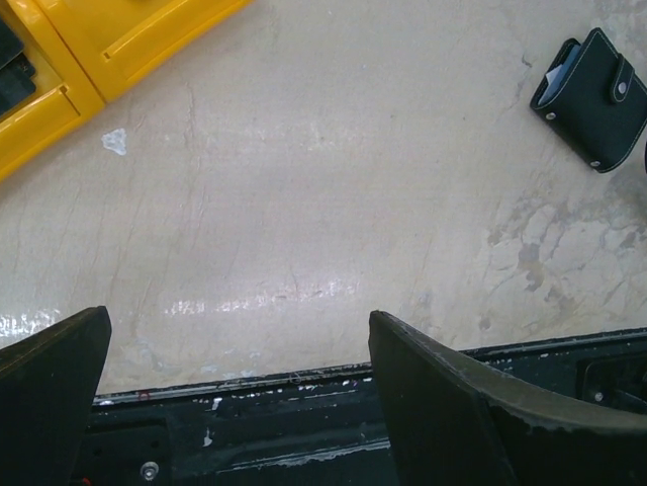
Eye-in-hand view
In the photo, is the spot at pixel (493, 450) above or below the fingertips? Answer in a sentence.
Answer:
The spot at pixel (493, 450) appears below the fingertips in the photo.
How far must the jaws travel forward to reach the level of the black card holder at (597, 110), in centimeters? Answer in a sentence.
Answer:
That'd be 25.1 centimetres.
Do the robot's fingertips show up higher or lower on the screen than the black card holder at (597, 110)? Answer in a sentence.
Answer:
In the shot, the robot's fingertips appear lower than the black card holder at (597, 110).
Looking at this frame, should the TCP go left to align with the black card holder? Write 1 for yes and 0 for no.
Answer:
0
